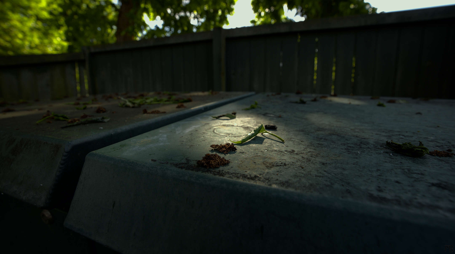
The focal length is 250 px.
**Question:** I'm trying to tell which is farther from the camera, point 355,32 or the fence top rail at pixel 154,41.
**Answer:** The fence top rail at pixel 154,41.

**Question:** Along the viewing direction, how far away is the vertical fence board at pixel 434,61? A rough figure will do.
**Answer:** 202 cm.

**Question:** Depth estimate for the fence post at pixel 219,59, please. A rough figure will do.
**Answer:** 251 cm.

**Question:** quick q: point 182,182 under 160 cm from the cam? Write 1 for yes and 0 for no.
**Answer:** 1

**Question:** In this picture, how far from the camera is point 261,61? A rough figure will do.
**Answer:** 248 cm.

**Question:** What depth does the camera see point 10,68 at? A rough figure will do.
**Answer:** 334 cm.

